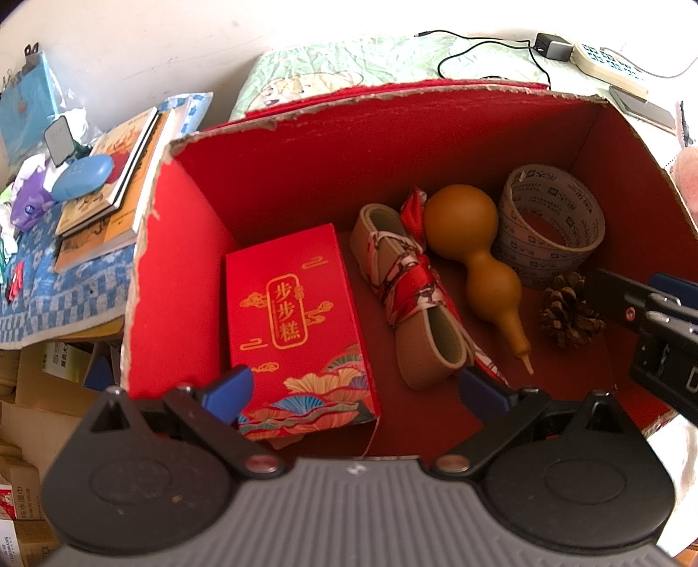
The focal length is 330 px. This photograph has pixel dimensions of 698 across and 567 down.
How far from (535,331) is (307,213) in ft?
0.64

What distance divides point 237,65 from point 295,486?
0.65 m

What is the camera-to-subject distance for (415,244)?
220 mm

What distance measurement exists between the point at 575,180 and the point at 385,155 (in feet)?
0.51

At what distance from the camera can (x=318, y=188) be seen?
214 mm

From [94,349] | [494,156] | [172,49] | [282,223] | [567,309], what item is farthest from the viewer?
[94,349]

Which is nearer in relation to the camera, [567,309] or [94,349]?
[567,309]

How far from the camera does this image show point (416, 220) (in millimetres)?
219

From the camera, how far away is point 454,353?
0.18 m

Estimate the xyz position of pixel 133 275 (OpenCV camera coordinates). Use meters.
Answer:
(-0.100, -0.006, 0.118)

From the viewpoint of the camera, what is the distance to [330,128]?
168mm

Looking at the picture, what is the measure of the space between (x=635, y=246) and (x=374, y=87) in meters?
0.20

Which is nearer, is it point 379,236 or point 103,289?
point 379,236

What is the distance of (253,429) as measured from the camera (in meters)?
0.17

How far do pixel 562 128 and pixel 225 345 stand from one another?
281mm

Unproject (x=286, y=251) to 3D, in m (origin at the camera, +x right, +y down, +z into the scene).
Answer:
(-0.049, -0.025, 0.215)

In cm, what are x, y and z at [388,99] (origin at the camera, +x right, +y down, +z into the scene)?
(1.6, -10.4, 15.5)

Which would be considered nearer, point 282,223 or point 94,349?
point 282,223

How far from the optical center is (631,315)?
0.09 meters

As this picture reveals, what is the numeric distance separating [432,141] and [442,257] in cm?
8.9

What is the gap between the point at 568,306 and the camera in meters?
0.18

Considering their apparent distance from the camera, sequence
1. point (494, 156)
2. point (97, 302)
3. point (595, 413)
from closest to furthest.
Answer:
point (595, 413) < point (494, 156) < point (97, 302)

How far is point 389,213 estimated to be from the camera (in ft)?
0.76
